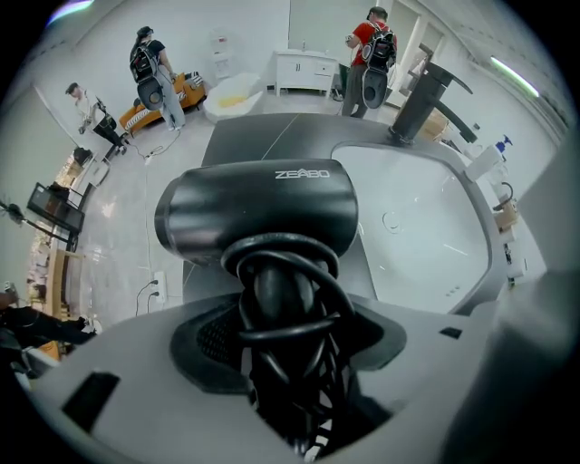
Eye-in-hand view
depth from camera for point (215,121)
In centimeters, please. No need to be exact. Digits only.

133

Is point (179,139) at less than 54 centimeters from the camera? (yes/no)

No

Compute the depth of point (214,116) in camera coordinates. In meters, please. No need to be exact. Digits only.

1.26

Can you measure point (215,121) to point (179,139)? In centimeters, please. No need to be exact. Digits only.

52

